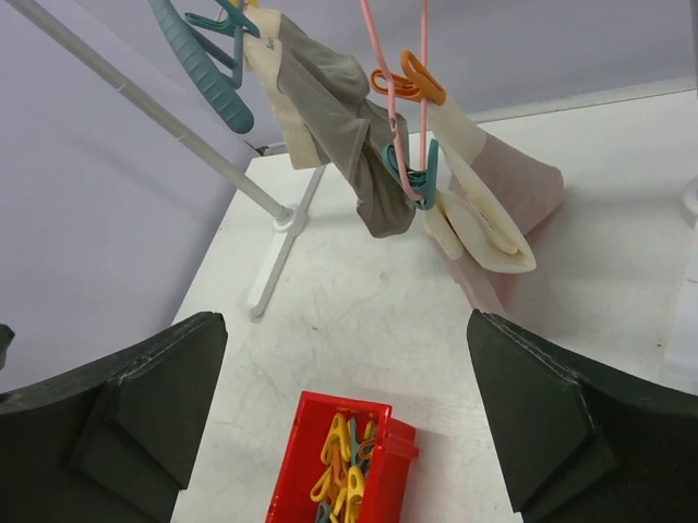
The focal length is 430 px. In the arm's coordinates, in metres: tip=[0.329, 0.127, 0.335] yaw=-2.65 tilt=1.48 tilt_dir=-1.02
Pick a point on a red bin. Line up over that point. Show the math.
Red bin: pixel (291, 506)
Where the gripper would land: (557, 454)
Offset right in the image ≈ -0.267 m
Offset up in the image ≈ -0.032 m
Image right, in the arm's axes = (cos(yaw), sin(yaw)) = (cos(-2.65), sin(-2.65)) = (-0.882, -0.472)
Image up, in the arm's axes = (-sin(yaw), cos(yaw)) = (0.472, -0.882)
Move = offset right × image right + offset up × image up = -0.267 × (-0.882, -0.472) + (-0.032) × (0.472, -0.882) = (0.220, 0.154) m
Goal = tip + move = (0.329, 0.127) + (0.220, 0.154) = (0.549, 0.281) m
Length of the move = √(0.220² + 0.154²) = 0.269 m
Lined up before moving (within 0.02 m)? 0.269 ≥ 0.02, so no
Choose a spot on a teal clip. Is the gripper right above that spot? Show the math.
Teal clip: pixel (422, 180)
Where the gripper would land: (557, 454)
Offset right in the image ≈ 0.005 m, after correcting for the viewing angle (in raw pixels, the point is left of the landing spot)
Offset up in the image ≈ 0.130 m
Image right, in the arm's axes = (cos(yaw), sin(yaw)) = (cos(-2.65), sin(-2.65)) = (-0.882, -0.472)
Image up, in the arm's axes = (-sin(yaw), cos(yaw)) = (0.472, -0.882)
Move = offset right × image right + offset up × image up = 0.005 × (-0.882, -0.472) + 0.130 × (0.472, -0.882) = (0.057, -0.117) m
Goal = tip + move = (0.329, 0.127) + (0.057, -0.117) = (0.386, 0.010) m
Length of the move = √(0.057² + (-0.117)²) = 0.130 m
Lined up (within 0.02 m)? 0.130 ≥ 0.02, so no
